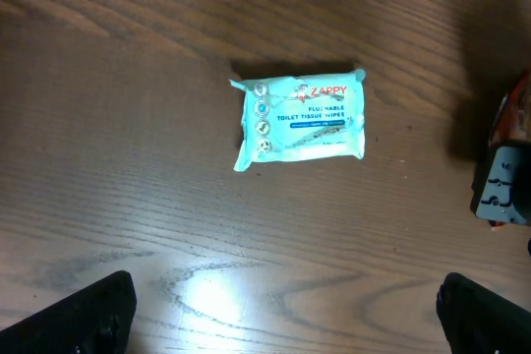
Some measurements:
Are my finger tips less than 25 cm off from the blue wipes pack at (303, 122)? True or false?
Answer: True.
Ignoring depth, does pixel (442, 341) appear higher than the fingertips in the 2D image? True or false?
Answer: False.
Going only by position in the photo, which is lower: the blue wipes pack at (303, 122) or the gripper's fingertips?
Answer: The gripper's fingertips.
